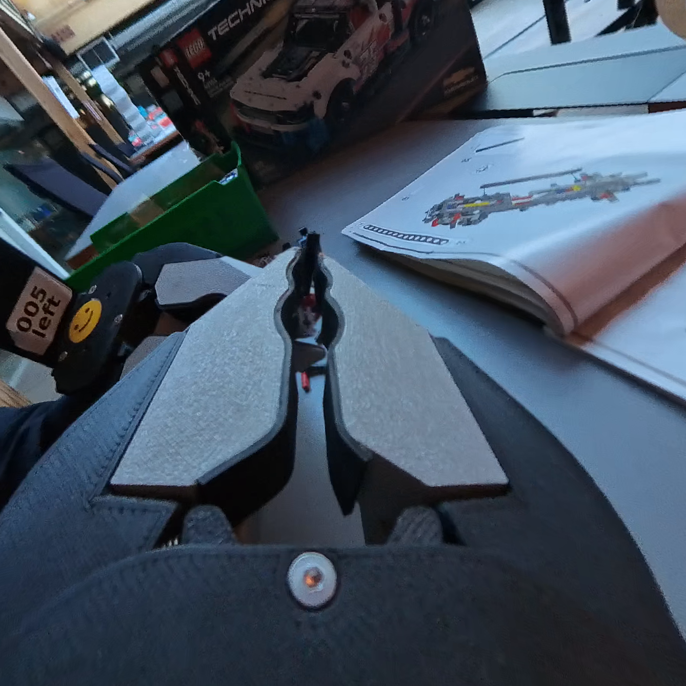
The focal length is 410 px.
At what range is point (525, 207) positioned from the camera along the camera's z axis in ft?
0.92

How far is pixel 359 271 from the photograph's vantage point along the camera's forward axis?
0.36 m

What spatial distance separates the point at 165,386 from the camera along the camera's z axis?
0.264 feet

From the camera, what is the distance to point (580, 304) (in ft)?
0.68

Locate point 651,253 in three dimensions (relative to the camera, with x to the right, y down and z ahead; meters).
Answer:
(0.150, -0.046, 0.212)

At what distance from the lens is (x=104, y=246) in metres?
0.62

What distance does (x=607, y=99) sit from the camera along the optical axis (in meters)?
0.37

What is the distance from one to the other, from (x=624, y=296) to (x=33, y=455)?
41.0 cm

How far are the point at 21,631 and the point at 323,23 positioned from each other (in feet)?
2.19

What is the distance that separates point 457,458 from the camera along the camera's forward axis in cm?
7.3

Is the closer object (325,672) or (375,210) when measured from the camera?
(325,672)

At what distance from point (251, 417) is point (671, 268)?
23.2 cm

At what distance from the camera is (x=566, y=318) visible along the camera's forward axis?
207 mm

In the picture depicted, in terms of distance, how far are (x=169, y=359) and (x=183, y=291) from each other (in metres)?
0.12

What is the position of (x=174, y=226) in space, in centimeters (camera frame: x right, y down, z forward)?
(-19.7, -13.7, 45.0)

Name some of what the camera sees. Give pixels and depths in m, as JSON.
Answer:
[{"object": "black pin", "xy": [311, 244], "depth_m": 0.135}, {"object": "open booklet", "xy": [565, 229], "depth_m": 0.226}, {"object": "green bin", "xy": [202, 214], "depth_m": 0.452}]

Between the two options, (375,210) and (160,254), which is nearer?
(160,254)
